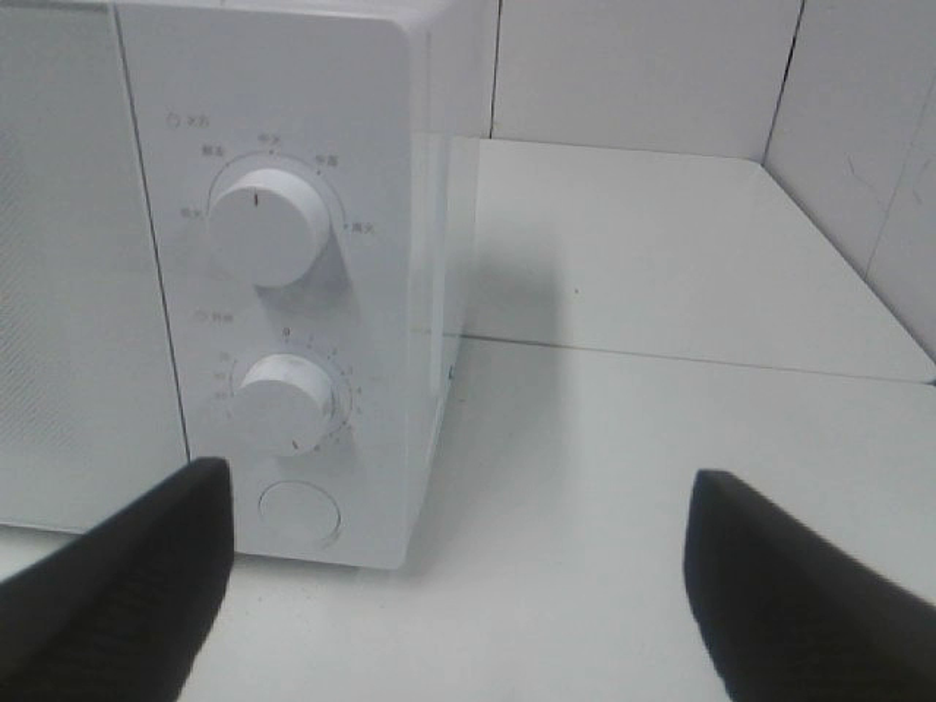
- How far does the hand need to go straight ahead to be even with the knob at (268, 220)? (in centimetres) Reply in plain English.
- Along the gripper's pointing direction, the knob at (268, 220) lies ahead of the fingertips by 13.4 cm.
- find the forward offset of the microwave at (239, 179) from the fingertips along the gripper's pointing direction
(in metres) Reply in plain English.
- The fingertips would draw level with the microwave at (239, 179) after a forward move of 0.150 m.
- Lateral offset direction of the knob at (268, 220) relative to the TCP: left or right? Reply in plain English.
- Relative to the gripper, the knob at (268, 220) is on the left.
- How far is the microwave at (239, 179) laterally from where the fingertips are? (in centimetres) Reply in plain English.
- The left/right gap between the gripper fingers and the microwave at (239, 179) measures 7.5 cm to the left.
